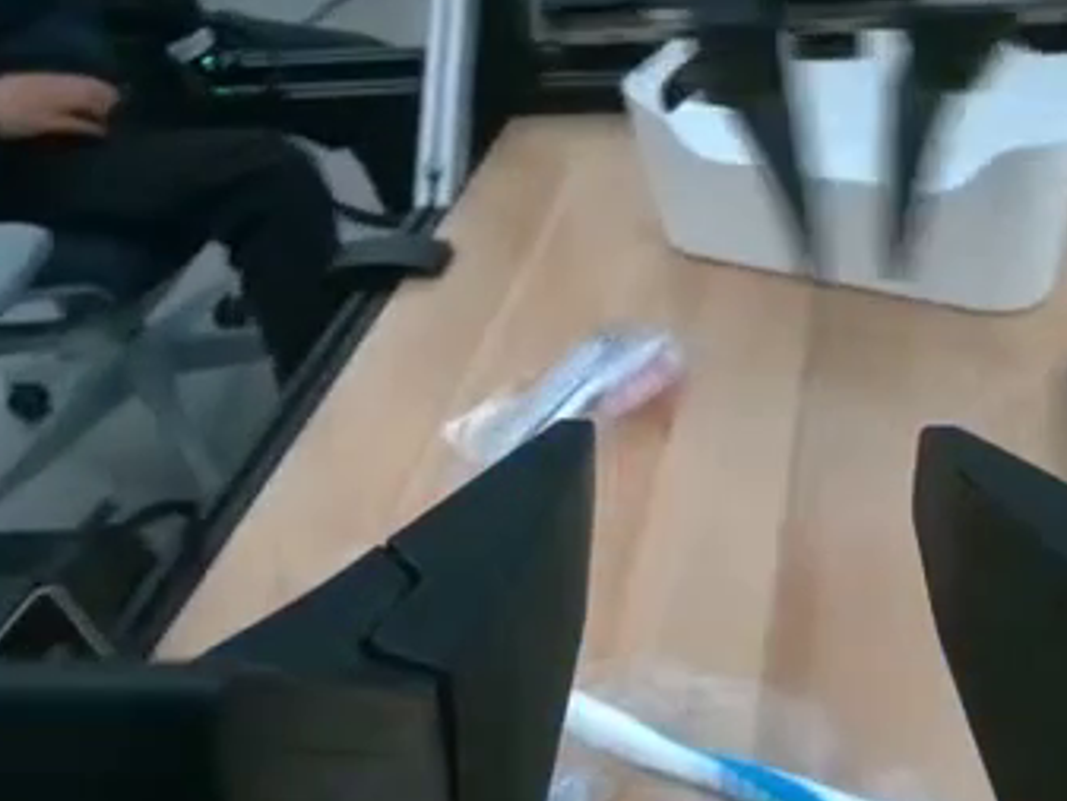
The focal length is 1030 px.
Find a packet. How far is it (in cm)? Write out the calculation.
Position in the image: (577, 387)
Opposite edges: (452, 454), (676, 342)
Span in the image = sqrt((676 - 452)**2 + (454 - 342)**2) = 250 px
Actual span ~ 9.5 cm
Distance = focal length * actual span / span in the image = 1030 * 9.5 / 250 = 39.1 cm
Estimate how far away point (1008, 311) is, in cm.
41.9
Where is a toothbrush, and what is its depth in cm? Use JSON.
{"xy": [694, 780], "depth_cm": 26.6}
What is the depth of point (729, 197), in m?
0.444
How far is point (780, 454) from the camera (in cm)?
36.8
